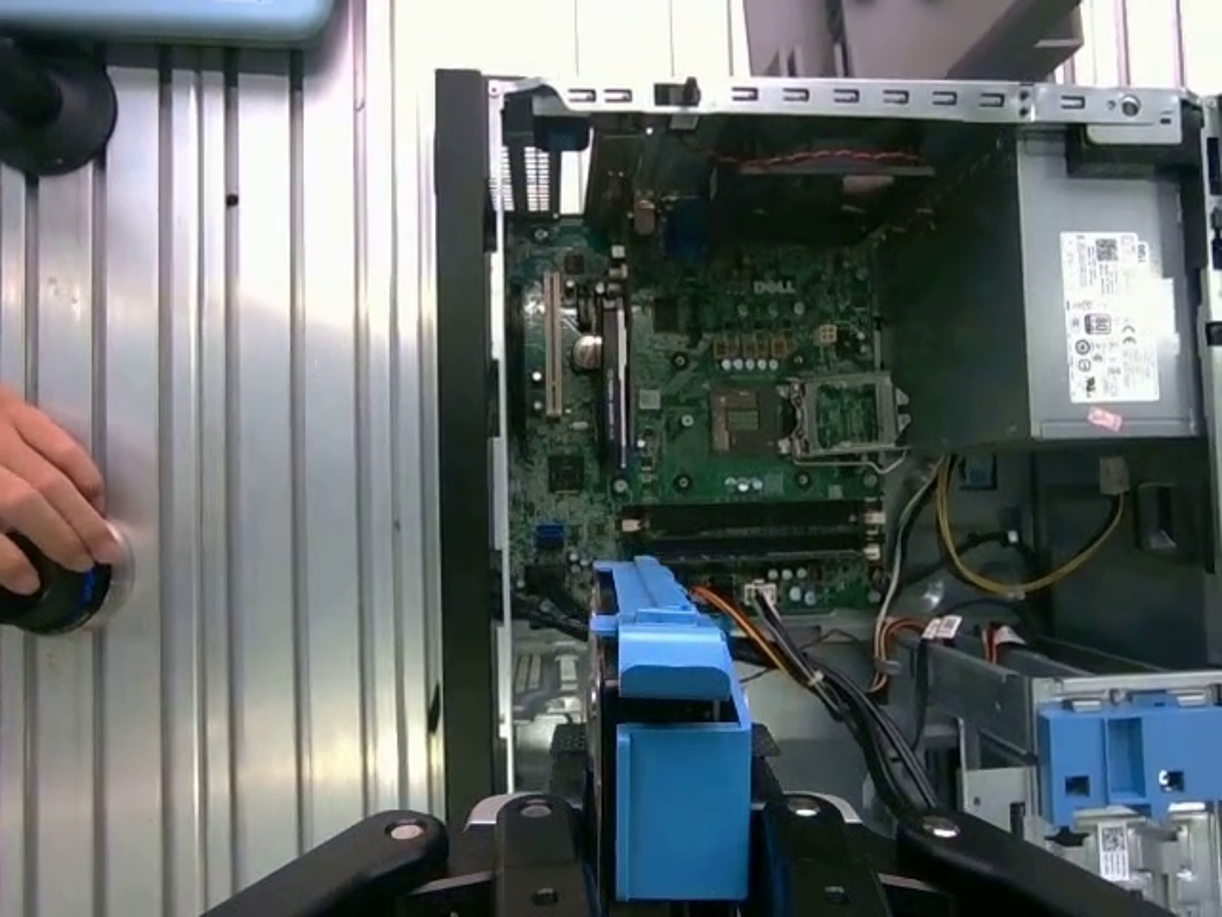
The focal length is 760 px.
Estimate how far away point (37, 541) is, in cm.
39.8
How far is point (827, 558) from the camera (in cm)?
46.4
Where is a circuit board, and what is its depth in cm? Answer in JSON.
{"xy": [722, 333], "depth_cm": 47.2}
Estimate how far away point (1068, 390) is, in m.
0.337
